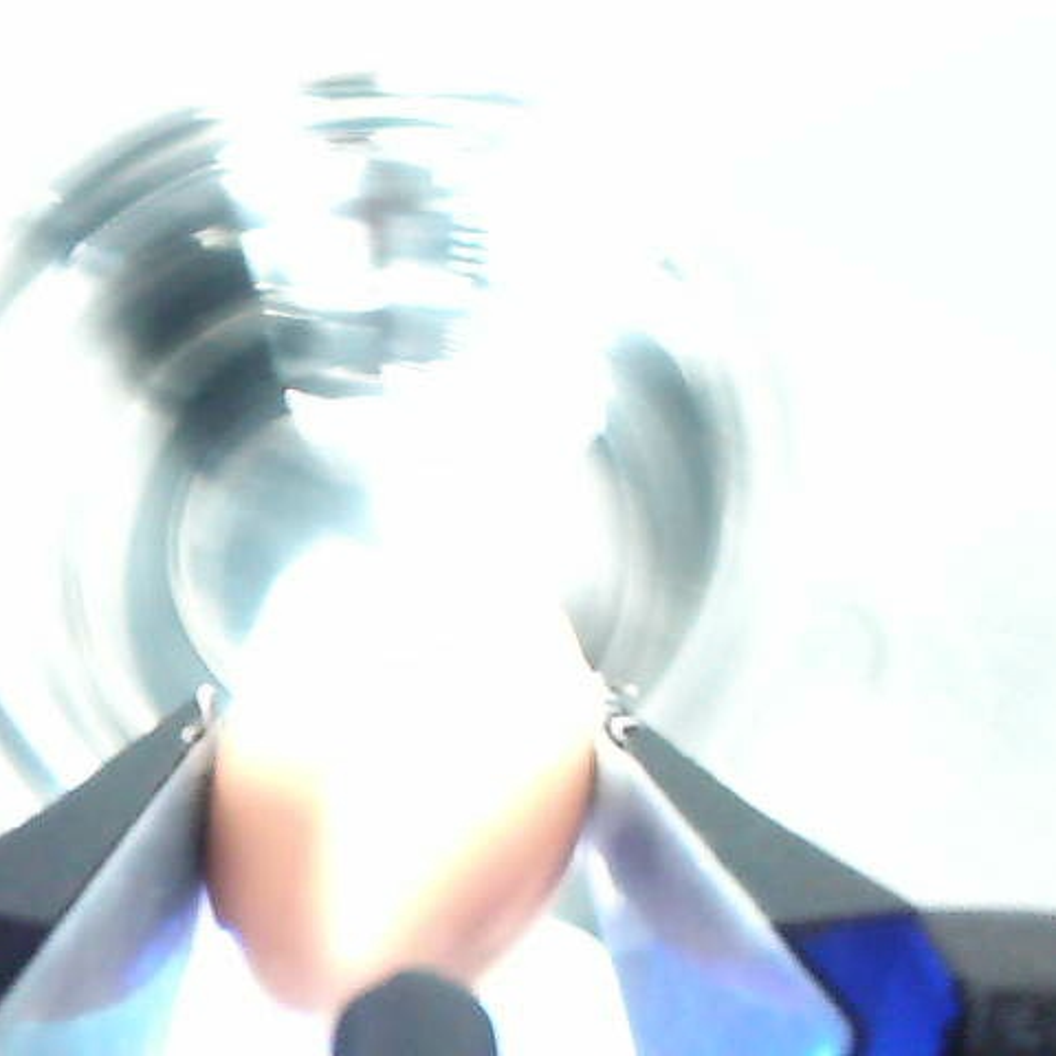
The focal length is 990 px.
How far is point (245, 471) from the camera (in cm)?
35.6
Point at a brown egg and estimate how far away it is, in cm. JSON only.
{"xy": [405, 779], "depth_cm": 11.3}
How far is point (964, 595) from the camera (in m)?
0.376
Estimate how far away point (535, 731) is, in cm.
12.3
